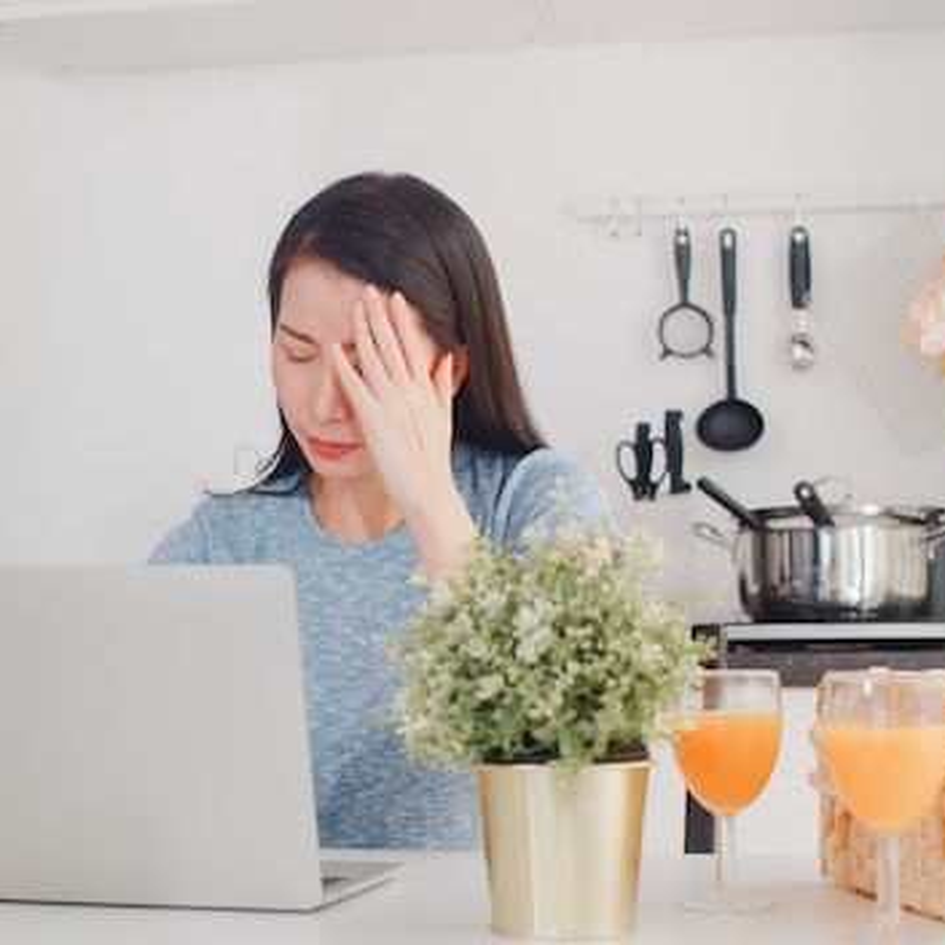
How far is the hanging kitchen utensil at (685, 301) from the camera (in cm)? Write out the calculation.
Edge pixels: (686, 226), (685, 360)
True size ≈ 19.8 cm
Size in pixels = √((686 − 685)² + (360 − 226)²) = 134 px
Focal length ≈ 2170 px
Depth = focal length × true size / size in pixels = 2170 × 19.8 / 134 = 320.6 cm
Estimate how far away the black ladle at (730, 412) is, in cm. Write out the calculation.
Edge pixels: (730, 227), (729, 453)
True size ≈ 32.9 cm
Size in pixels = √((730 − 729)² + (453 − 227)²) = 226 px
Depth = focal length × true size / size in pixels = 2170 × 32.9 / 226 = 315.9 cm
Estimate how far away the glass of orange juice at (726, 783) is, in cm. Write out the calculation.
Edge pixels: (725, 669), (725, 914)
True size ≈ 15.2 cm
Size in pixels = 914 − 669 = 245 px
Depth = focal length × true size / size in pixels = 2170 × 15.2 / 245 = 134.6 cm
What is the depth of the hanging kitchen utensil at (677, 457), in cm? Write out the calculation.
Edge pixels: (670, 409), (680, 495)
True size ≈ 12.5 cm
Size in pixels = √((680 − 670)² + (495 − 409)²) = 87 px
Depth = focal length × true size / size in pixels = 2170 × 12.5 / 87 = 311.8 cm
